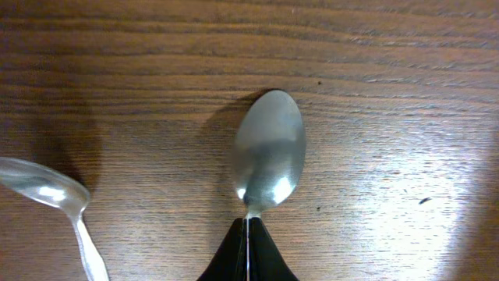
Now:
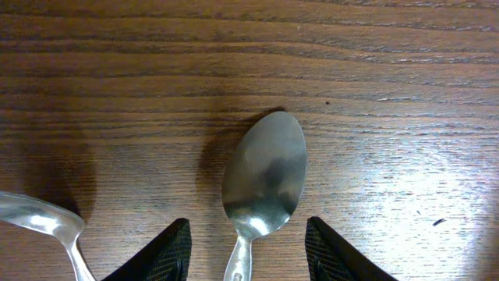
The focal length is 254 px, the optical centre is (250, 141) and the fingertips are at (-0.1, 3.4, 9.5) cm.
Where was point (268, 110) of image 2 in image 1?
[264, 89]
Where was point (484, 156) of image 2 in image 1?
[466, 137]
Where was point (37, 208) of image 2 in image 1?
[46, 179]
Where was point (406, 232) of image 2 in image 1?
[394, 210]
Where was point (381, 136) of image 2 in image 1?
[370, 117]
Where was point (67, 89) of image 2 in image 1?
[76, 66]
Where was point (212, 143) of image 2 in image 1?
[211, 120]
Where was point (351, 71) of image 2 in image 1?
[342, 53]
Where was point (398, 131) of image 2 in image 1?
[386, 112]
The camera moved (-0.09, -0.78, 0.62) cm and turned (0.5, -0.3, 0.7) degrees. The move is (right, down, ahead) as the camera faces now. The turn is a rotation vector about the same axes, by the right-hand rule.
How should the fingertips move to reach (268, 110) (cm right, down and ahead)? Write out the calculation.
Match in image 1: (264, 89)
Lens distortion: small
Without the rotation = (264, 89) rotated by (-0.5, 0.3, -0.7) degrees = (265, 91)
Disparity in y = 91 - 110 = -19 px
Pixels from centre = 91 - 141 = -50 px
Depth = (focal length · move down - pixels from centre · move ahead) / disparity = (254 · (-0.78) - (-50) · 0.62) / (-19) = (-198.12 - (-31)) / (-19) = -167.12 / (-19) = 8.8 cm
Right of the camera = (x - centre x) · depth / focal length = (268 - 250) · 8.8 / 254 = 0.6 cm
Down from the camera = (y - centre y) · depth / focal length = (110 - 141) · 8.8 / 254 = -1.1 cm
From the fingertips = (right, down, depth) - fingertips = (0.6, -1.1, 8.8) - (-0.1, 3.4, 9.5) = (0.7, -4.5, -0.7) cm
Between the fingers? no
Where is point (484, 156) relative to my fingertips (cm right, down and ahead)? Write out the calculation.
Match in image 1: (466, 137)
Lens distortion: small
Without the rotation = (466, 137) rotated by (-0.5, 0.3, -0.7) degrees = (468, 137)
Disparity in y = 137 - 156 = -19 px
Pixels from centre = 137 - 141 = -4 px
Depth = (focal length · move down - pixels from centre · move ahead) / disparity = (254 · (-0.78) - (-4) · 0.62) / (-19) = (-198.12 - (-2.48)) / (-19) = -195.64 / (-19) = 10.3 cm
Right of the camera = (x - centre x) · depth / focal length = (484 - 250) · 10.3 / 254 = 9.5 cm
Down from the camera = (y - centre y) · depth / focal length = (156 - 141) · 10.3 / 254 = 0.6 cm
From the fingertips = (right, down, depth) - fingertips = (9.5, 0.6, 10.3) - (-0.1, 3.4, 9.5) = (9.6, -2.8, 0.8) cm
Between the fingers? no
